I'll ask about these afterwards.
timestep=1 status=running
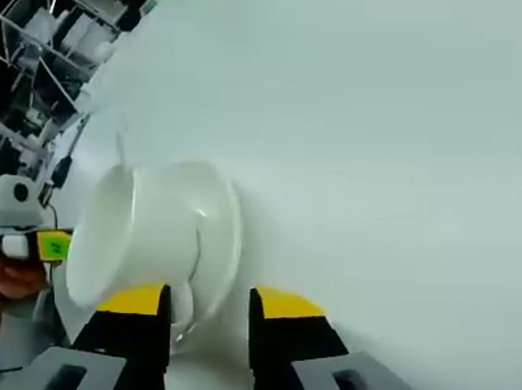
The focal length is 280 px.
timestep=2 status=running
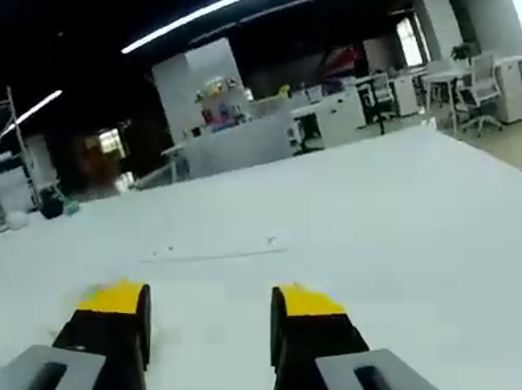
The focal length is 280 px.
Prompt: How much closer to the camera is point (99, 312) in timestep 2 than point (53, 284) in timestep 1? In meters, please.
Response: 0.317 metres

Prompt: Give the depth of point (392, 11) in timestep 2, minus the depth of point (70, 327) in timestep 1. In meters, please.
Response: 4.407 metres

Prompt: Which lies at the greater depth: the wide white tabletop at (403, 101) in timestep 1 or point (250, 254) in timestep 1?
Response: point (250, 254) in timestep 1

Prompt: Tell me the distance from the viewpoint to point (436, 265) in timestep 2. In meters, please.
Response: 0.287 metres

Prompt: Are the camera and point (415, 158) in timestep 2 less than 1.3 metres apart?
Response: yep

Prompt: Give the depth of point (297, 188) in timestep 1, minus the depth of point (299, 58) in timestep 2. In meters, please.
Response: -4.865 metres

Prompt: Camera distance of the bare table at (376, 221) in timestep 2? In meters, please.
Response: 0.435 metres

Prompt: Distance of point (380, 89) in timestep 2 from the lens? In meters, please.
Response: 4.820 metres

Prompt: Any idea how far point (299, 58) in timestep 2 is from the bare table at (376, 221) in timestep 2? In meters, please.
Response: 5.377 metres

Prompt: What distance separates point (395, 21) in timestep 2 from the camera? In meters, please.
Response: 4.776 metres

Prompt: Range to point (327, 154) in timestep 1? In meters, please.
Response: 0.167 metres

